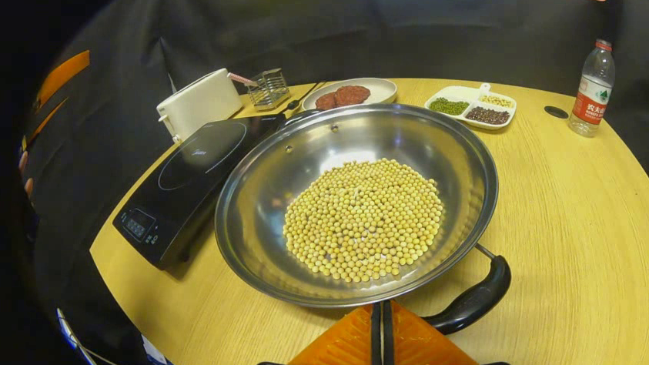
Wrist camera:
pixel 216,115 distance to camera (cm): 62.8
pixel 265,230 distance from viewpoint (cm): 25.2
depth to pixel 532,262 (cm): 15.9
